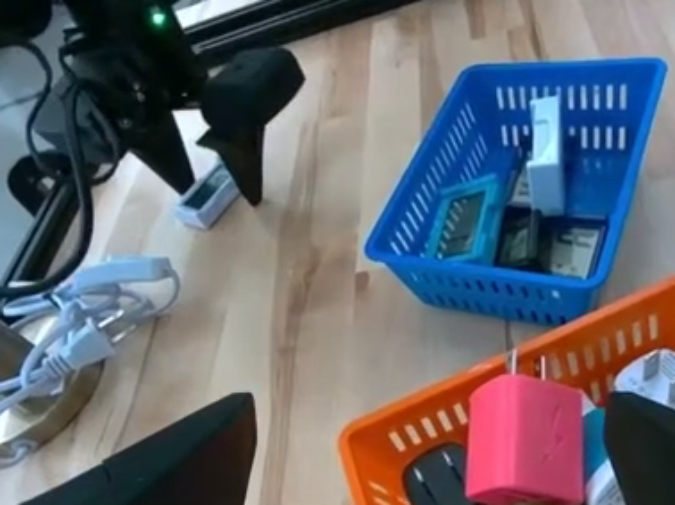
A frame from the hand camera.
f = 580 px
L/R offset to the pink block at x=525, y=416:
Right: 0.04 meters
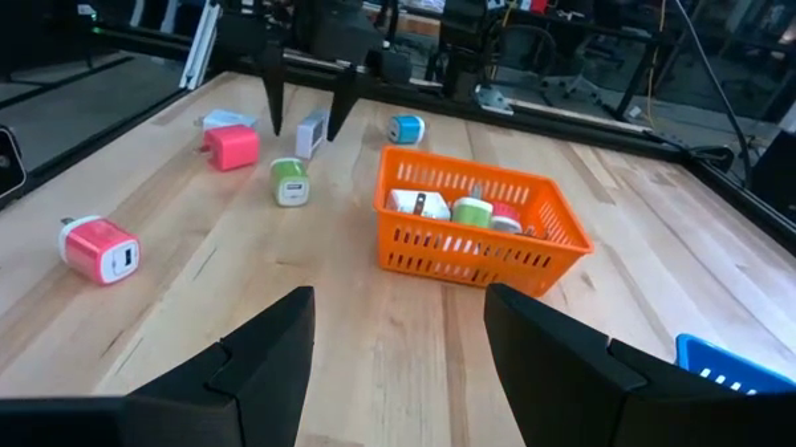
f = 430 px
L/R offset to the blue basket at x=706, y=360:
Right: 0.17 meters
